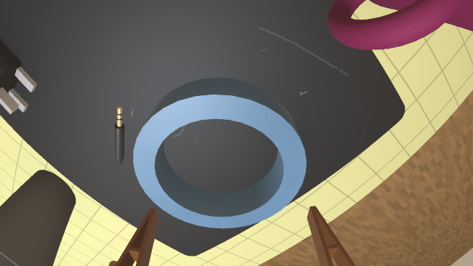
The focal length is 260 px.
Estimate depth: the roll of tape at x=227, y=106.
12.6 cm
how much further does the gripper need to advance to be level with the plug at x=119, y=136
5.3 cm
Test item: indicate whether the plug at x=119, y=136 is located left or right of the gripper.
Left
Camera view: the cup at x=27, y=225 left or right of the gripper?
Left
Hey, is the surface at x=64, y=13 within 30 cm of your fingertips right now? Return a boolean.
True
